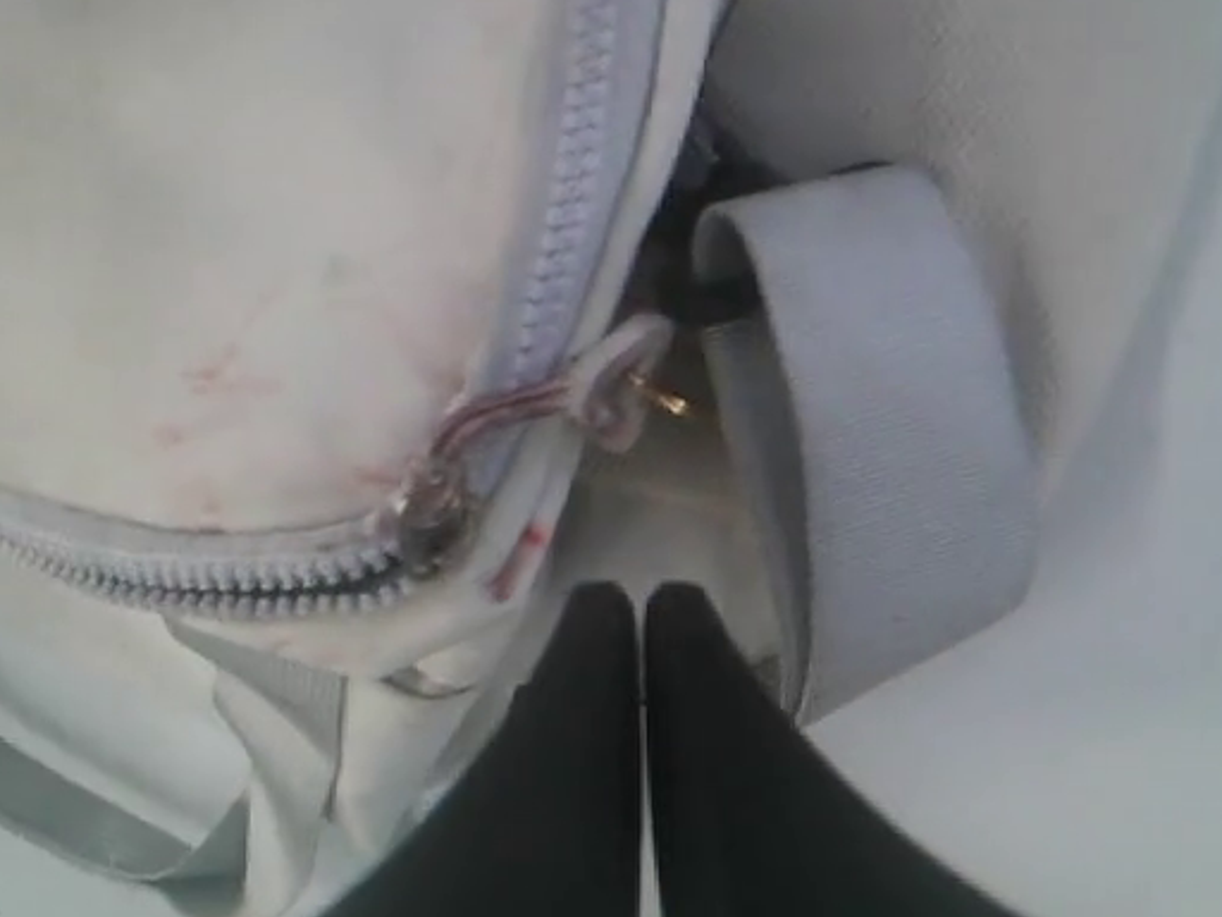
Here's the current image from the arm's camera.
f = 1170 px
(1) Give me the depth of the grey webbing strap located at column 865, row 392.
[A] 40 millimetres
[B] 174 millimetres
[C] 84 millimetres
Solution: [B] 174 millimetres
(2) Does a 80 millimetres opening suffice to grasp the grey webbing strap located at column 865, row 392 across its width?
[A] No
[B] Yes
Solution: [B] Yes
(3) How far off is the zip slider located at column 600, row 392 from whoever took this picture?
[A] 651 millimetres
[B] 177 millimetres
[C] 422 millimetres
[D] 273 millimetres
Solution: [B] 177 millimetres
